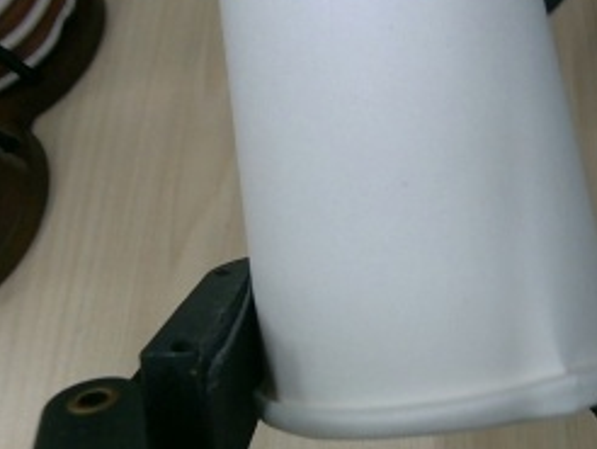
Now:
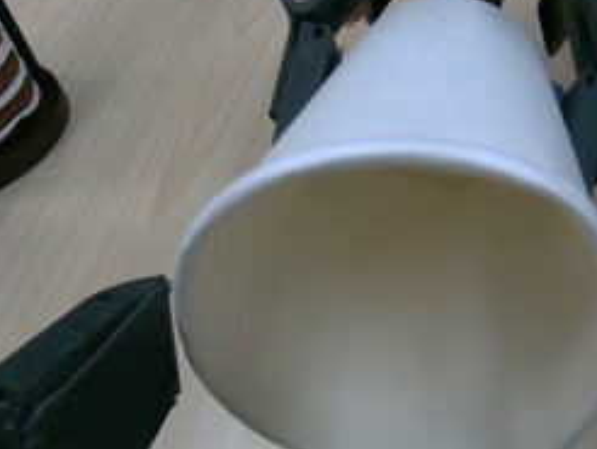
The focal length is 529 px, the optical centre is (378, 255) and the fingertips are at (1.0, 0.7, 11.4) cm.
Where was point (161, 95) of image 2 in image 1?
out of view
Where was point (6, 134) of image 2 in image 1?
[56, 37]
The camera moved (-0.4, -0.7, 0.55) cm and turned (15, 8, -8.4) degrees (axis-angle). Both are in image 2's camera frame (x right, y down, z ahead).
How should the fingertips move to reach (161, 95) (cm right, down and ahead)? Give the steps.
In image 1: out of view, so can't triangulate
Depth by eye ≈ 29.5 cm
Right of the camera = (x − centre x) × depth / focal length = (161 − 378) × 29.5 / 529 = -12.1 cm
Down from the camera = (y − centre y) × depth / focal length = (95 − 255) × 29.5 / 529 = -8.9 cm
Offset = (right, down, depth) − fingertips = (-12.1, -8.9, 29.5) − (1.0, 0.7, 11.4) = (-13.1, -9.6, 18.1) cm
Between the fingers? no
